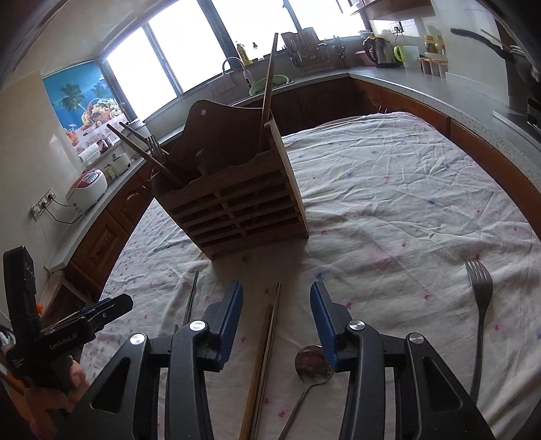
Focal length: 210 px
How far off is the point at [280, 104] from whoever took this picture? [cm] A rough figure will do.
110 cm
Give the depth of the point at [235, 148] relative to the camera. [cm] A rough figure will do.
22 cm
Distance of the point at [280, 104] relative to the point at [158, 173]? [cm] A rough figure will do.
115 cm
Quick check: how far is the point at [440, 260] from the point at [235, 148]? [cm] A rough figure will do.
25 cm
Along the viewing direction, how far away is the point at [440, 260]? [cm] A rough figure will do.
16 cm
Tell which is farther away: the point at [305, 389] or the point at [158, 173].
the point at [158, 173]
